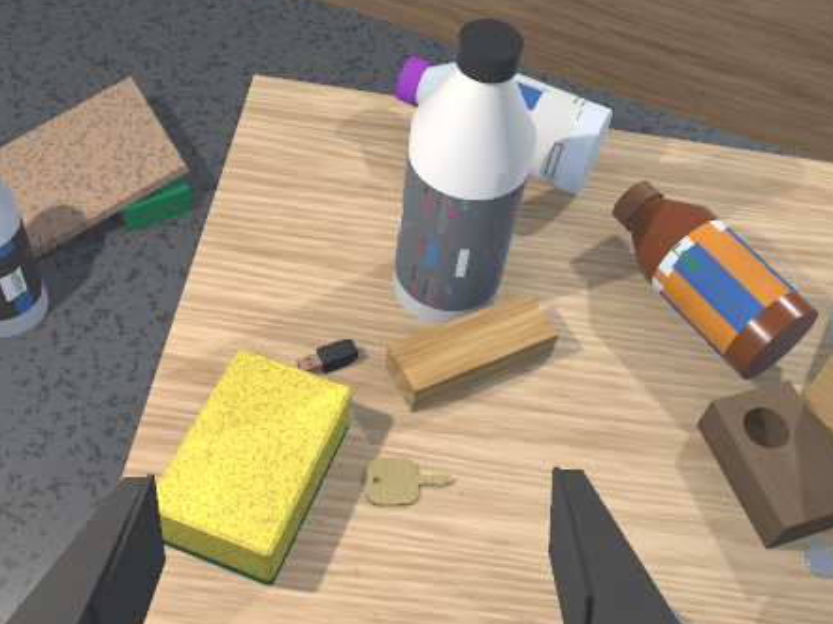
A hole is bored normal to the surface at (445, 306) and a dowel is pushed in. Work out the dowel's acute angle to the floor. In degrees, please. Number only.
0
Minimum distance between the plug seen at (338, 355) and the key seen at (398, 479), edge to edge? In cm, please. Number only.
5.9
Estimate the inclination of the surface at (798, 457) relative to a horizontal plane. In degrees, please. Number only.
0
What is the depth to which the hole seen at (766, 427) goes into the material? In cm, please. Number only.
1.8
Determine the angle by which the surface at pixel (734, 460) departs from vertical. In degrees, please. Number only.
1
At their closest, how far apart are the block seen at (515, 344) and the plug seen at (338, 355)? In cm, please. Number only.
1.6
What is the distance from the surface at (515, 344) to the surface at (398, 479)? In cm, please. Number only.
10.0
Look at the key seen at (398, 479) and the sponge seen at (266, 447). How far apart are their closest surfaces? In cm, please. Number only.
1.8
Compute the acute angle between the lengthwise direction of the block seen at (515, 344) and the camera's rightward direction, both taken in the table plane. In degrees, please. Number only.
27
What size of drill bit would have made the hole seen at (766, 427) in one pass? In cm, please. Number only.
2.5
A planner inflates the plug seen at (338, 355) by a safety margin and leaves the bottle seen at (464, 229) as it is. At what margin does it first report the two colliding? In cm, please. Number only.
4.3
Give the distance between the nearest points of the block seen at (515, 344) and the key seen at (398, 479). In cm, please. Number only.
2.9
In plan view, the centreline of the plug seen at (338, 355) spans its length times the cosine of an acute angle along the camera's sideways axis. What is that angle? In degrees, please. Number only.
27
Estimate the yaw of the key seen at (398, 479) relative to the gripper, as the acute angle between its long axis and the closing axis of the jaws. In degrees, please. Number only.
3
